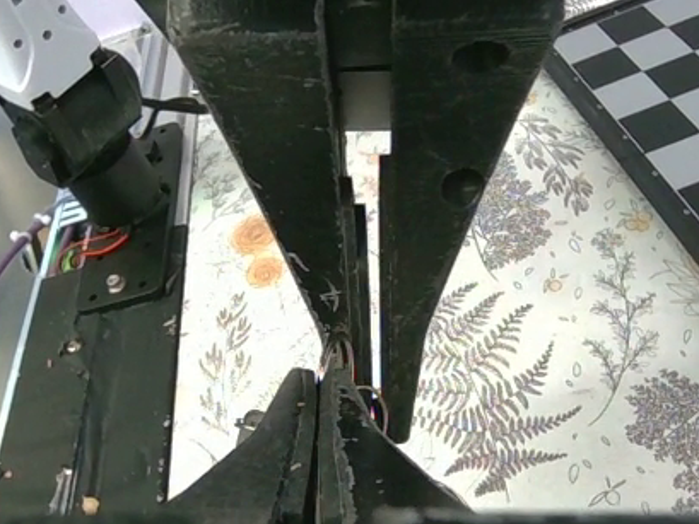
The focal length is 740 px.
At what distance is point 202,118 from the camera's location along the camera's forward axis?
2.171 feet

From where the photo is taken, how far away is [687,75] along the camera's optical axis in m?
0.49

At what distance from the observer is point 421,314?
153 millimetres

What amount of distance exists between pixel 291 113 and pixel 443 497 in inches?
2.50

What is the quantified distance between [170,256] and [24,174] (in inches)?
9.04

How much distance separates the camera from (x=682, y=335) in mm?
394

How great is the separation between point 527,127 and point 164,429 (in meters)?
0.32

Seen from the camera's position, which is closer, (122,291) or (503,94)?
(503,94)

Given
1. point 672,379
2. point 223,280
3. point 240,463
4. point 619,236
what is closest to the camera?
point 240,463

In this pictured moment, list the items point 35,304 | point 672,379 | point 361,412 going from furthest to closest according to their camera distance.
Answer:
1. point 35,304
2. point 672,379
3. point 361,412

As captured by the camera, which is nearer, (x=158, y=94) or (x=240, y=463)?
(x=240, y=463)

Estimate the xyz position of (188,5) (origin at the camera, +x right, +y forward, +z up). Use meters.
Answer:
(-0.022, 0.100, 0.034)

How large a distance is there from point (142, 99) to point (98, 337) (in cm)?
18.0

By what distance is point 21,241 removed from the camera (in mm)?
605

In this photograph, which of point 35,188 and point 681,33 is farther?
point 35,188

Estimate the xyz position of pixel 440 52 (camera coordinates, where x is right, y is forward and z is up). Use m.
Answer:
(0.012, 0.103, 0.029)

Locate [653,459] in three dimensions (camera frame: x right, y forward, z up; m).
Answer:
(0.146, 0.355, -0.095)

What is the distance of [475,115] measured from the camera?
11.6 cm

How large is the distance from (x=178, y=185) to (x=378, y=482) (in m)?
0.54

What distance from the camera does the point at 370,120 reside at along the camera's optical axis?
13.1 cm

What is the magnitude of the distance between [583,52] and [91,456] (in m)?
0.43

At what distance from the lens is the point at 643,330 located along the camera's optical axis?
403mm

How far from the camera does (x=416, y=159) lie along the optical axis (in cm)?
12.6
